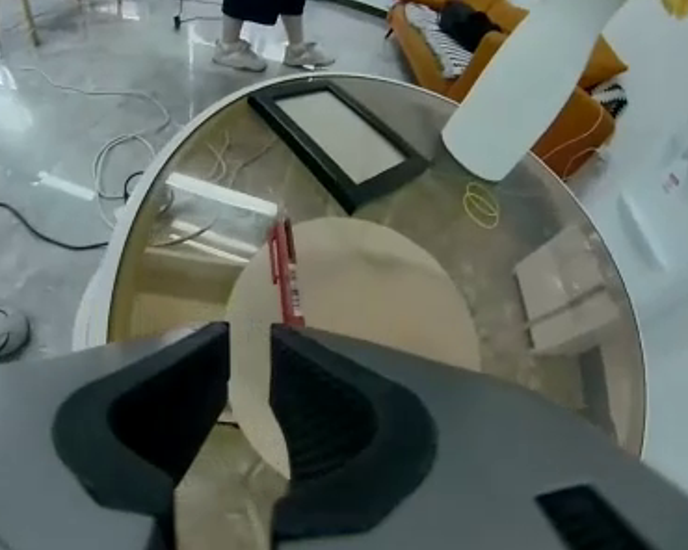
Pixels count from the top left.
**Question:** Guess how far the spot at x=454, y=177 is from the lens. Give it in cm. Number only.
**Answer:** 29.4

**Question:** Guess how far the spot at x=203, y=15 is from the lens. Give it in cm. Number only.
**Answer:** 111.6

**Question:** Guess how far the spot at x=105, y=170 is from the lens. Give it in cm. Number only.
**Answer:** 54.4

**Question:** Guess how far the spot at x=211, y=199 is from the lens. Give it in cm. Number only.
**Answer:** 17.6

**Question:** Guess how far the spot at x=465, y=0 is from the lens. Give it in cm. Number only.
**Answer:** 142.1

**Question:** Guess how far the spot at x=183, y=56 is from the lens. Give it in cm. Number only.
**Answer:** 86.6

